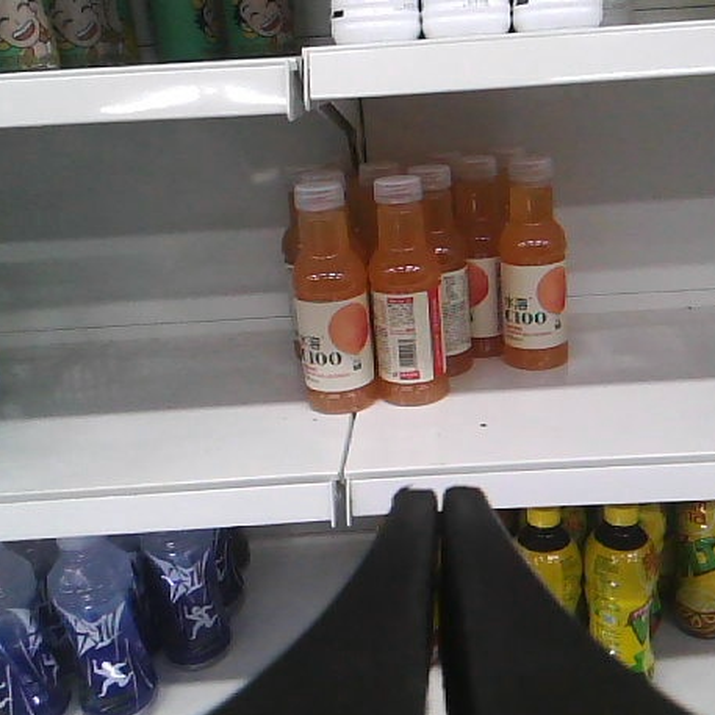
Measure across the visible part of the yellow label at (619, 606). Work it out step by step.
Real size ≈ 5.4 cm
Endpoints: (589, 606), (650, 607)
Size in pixels = √((650 − 589)² + (607 − 606)²) = 61 px
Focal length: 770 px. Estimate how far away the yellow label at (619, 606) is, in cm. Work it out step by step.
Distance from the camera = focal length × real size ÷ size in pixels = 770 × 5.4 ÷ 61 = 68.2 cm
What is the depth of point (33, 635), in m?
0.72
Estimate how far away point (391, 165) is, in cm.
70.1
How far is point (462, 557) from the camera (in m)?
0.09
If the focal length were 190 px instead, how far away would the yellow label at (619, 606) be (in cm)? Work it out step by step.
Distance from the camera = focal length × real size ÷ size in pixels = 190 × 5.4 ÷ 61 = 16.8 cm
